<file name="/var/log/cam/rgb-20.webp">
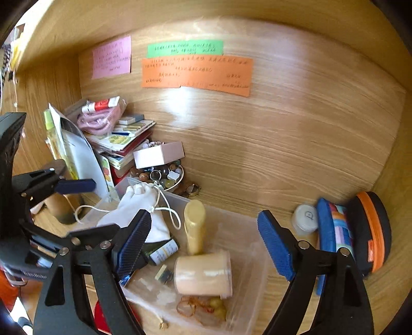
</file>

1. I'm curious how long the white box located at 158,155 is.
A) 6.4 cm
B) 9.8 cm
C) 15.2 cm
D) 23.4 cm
B
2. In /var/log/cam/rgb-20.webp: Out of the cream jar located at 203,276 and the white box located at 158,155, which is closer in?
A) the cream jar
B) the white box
A
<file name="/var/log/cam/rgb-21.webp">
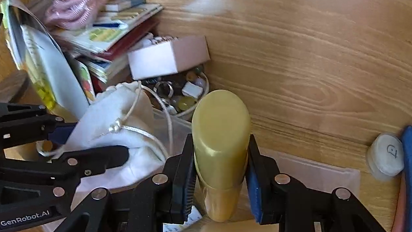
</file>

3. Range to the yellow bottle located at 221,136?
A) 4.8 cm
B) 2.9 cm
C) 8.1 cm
C
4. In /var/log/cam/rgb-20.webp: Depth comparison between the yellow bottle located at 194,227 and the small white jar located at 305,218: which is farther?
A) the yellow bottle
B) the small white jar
B
